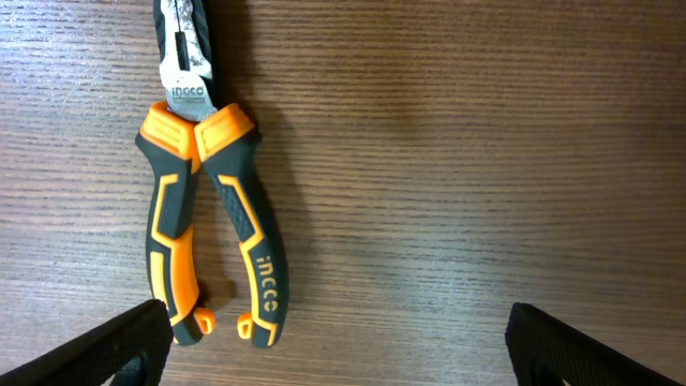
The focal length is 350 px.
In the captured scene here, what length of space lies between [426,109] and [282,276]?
86 mm

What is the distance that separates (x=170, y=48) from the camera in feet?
0.362

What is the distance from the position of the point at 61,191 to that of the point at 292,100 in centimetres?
10.5

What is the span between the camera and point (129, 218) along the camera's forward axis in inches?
5.86

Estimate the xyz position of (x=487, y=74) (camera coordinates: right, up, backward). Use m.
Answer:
(0.054, 0.043, -0.128)

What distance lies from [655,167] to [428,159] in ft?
0.306

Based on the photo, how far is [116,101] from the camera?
0.131 m

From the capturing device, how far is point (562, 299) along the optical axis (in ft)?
0.538

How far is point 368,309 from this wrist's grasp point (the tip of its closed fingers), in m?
0.076

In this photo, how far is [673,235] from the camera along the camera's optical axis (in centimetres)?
15.1

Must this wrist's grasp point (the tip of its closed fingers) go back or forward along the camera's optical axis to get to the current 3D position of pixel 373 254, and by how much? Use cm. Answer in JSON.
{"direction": "forward", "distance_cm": 6.0}

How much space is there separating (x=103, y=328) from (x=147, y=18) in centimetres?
10.3

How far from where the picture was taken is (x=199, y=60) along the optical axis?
0.366ft

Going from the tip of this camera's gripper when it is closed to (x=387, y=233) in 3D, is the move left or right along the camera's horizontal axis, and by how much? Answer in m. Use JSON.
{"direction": "right", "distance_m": 0.021}

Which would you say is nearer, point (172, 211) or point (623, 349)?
point (172, 211)

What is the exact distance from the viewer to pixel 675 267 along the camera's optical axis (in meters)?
0.157

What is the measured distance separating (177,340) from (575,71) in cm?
19.0

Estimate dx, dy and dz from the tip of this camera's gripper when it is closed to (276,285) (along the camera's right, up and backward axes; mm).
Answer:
(-25, -2, -42)

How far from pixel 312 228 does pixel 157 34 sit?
0.091 meters

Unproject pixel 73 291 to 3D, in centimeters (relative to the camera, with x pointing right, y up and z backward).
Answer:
(-12.6, -4.7, -16.3)

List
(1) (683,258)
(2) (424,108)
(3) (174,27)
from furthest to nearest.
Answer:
(1) (683,258) > (2) (424,108) > (3) (174,27)

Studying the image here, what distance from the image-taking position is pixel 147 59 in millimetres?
126

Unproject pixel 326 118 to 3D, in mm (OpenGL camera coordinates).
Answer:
(-5, 28, -134)

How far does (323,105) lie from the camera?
132 millimetres

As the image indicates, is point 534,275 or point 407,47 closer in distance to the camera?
point 407,47

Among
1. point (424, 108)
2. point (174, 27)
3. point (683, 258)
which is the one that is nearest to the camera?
point (174, 27)

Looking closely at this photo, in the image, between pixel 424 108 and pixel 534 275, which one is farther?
pixel 534 275
